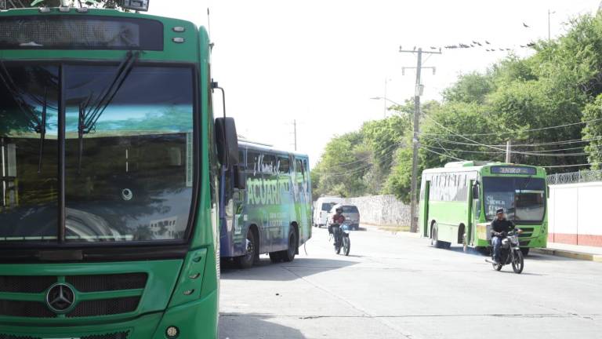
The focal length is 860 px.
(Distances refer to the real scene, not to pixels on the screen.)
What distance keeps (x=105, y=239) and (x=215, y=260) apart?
0.95 metres

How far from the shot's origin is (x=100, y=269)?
21.6ft

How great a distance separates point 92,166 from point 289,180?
17388 millimetres

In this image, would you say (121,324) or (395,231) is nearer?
(121,324)

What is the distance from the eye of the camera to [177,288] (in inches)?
265

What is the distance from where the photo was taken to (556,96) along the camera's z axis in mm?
54375

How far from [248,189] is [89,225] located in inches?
538

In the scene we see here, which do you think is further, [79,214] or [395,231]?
[395,231]

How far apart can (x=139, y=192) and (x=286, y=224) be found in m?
16.5

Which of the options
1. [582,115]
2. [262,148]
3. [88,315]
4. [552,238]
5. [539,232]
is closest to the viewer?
[88,315]

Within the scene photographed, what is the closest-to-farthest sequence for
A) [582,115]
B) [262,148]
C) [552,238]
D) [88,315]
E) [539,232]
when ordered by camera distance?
1. [88,315]
2. [262,148]
3. [539,232]
4. [552,238]
5. [582,115]

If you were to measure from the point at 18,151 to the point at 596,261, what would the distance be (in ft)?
80.0

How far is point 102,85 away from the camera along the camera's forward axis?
704 centimetres

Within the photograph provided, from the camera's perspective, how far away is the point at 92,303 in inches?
258

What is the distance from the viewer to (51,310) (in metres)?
6.47

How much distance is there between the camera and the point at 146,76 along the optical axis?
282 inches

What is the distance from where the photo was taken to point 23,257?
6582 millimetres

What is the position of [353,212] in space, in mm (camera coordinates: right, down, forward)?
(3581, 2935, 59219)

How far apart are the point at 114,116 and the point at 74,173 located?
562 millimetres

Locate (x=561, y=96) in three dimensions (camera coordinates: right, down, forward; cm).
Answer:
(1639, -456, 5419)

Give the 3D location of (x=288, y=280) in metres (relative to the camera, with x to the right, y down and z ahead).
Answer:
(-0.25, 2.25, 17.50)

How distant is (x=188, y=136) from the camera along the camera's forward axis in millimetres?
7160
